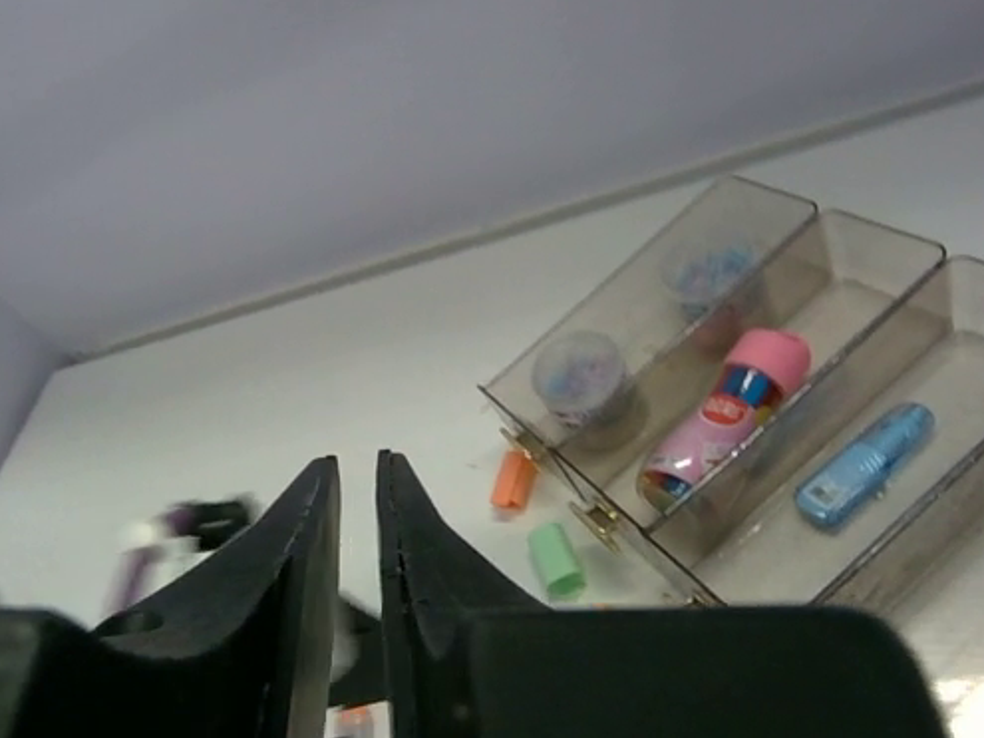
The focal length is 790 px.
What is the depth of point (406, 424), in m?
0.624
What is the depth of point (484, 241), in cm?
75.0
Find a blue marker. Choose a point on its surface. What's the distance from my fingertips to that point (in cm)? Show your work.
Where the fingertips would meet: pixel (358, 471), depth ≈ 14.9 cm
Blue marker: pixel (855, 474), depth ≈ 40.8 cm
Forward = object depth - fingertip depth = 40.8 - 14.9 = 25.9 cm
Right of the fingertips ≈ 25.2 cm
Down from the fingertips ≈ 3.6 cm
Distance = √(forward² + right² + down²) = √(25.9² + 25.2² + 3.6²) = 36.3 cm
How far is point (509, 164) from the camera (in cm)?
70.6
